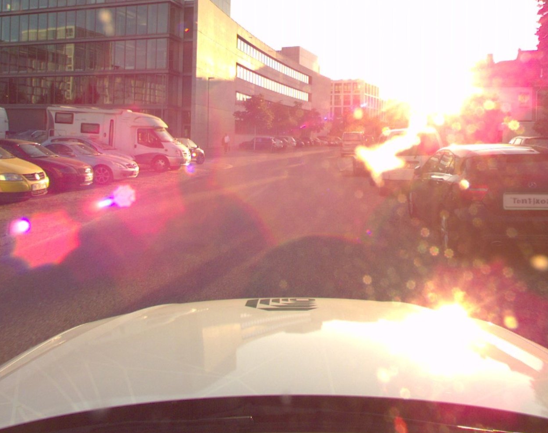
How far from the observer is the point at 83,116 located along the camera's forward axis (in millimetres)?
18533

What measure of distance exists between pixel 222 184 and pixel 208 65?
3010cm

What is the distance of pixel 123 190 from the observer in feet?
42.7

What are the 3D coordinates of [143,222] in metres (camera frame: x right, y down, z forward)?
(-2.45, 0.09, 8.15)

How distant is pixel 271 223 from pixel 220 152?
31649mm

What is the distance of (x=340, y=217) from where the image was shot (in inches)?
337

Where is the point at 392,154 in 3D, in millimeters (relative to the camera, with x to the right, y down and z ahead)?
(3083, -1590, 11028)

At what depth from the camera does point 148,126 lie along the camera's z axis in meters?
18.3

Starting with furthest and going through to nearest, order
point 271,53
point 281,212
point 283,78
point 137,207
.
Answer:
point 283,78
point 271,53
point 137,207
point 281,212

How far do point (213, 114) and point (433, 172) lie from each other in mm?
39539

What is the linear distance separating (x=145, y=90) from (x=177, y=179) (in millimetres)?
27817

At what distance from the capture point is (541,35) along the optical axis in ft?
59.3

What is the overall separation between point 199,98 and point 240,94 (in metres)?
13.9

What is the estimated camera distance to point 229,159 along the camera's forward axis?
30547mm

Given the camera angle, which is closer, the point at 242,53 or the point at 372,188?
the point at 372,188

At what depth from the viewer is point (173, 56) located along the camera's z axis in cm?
4162

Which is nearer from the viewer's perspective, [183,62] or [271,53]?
[183,62]

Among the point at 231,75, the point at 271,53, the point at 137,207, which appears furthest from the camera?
the point at 271,53

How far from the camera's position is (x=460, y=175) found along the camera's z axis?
207 inches

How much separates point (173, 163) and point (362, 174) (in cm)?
820

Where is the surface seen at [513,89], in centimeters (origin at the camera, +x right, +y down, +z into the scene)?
(1916, -993, 3291)

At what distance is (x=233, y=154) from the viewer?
36.6 metres
